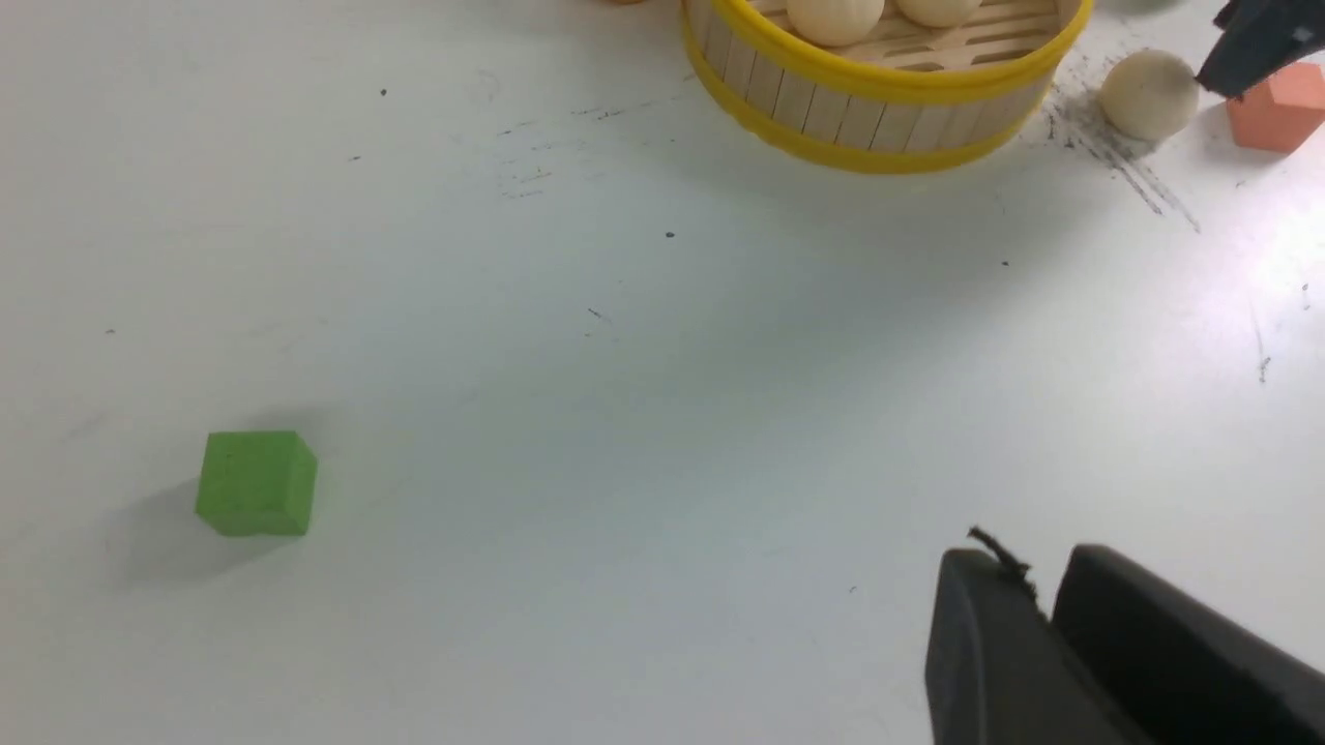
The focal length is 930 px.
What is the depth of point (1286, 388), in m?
0.474
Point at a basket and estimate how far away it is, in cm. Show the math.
Position in the image: (908, 101)
Edge pixels: (705, 86), (1049, 86)
Size in the image = 1049 − 705 = 344 px
Actual size ≈ 18.5 cm
Depth = focal length × actual size / size in the image = 930 × 18.5 / 344 = 50.0 cm
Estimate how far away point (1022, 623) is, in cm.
9.7
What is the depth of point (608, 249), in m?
0.482
